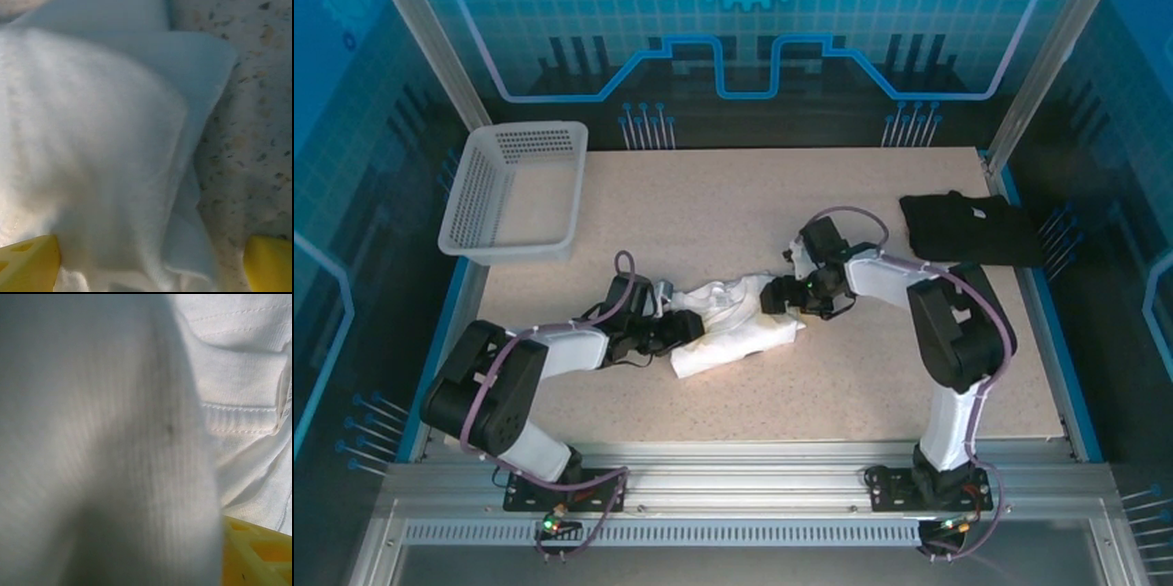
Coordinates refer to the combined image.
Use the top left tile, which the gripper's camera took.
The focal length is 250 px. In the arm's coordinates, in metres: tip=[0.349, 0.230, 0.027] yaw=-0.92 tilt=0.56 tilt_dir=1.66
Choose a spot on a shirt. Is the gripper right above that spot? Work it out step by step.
Shirt: pixel (71, 146)
Going straight down, the gripper lands at: (153, 247)
Error right in the image ~ -0.022 m
Error up in the image ~ 0.039 m
Image right, in the arm's axes = (cos(yaw), sin(yaw)) = (cos(-0.92), sin(-0.92)) = (0.606, -0.796)
Image up, in the arm's axes = (-sin(yaw), cos(yaw)) = (0.796, 0.606)
Move = error right * image right + error up * image up = -0.022 * (0.606, -0.796) + 0.039 * (0.796, 0.606) = (0.018, 0.041) m
New position = tip + move = (0.349, 0.230) + (0.018, 0.041) = (0.367, 0.271) m
Length of the move = sqrt(0.018**2 + 0.041**2) = 0.045 m
Lined up (within 0.02 m)? 0.045 >= 0.02, so no
